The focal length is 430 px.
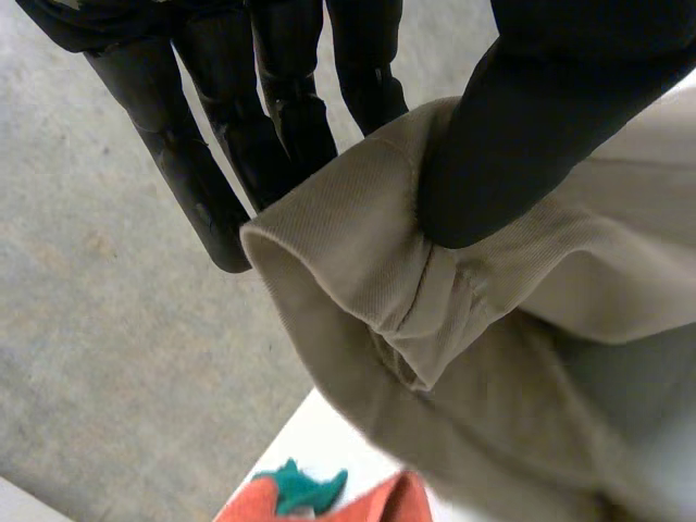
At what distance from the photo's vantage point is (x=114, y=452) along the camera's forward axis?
631 mm

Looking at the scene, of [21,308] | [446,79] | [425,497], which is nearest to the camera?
[425,497]

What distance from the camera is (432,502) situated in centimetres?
31.1

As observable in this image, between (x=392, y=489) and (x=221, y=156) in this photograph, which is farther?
(x=221, y=156)

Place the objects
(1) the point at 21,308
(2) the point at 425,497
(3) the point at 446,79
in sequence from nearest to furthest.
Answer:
(2) the point at 425,497 < (1) the point at 21,308 < (3) the point at 446,79

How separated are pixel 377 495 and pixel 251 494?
0.420 feet

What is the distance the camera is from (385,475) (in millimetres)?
374

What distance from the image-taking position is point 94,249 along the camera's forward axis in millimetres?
636

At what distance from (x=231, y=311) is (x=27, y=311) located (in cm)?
28.4

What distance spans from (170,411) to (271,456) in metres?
0.171

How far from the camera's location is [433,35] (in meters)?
0.818

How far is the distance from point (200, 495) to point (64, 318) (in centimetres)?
34.0

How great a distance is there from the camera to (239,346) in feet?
2.261

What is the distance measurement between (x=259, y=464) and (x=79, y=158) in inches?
21.43

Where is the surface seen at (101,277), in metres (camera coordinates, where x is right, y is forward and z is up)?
(-0.372, 0.637, -0.020)

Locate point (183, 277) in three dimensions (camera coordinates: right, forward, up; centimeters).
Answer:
(-26.1, 67.0, -2.1)

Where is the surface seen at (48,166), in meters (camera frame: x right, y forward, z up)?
(-0.444, 0.624, 0.144)

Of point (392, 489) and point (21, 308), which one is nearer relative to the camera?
point (392, 489)

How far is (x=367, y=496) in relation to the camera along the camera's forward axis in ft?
1.058

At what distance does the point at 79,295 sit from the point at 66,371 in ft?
0.367

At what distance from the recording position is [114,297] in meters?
0.641

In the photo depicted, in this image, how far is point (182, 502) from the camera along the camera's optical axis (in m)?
0.653
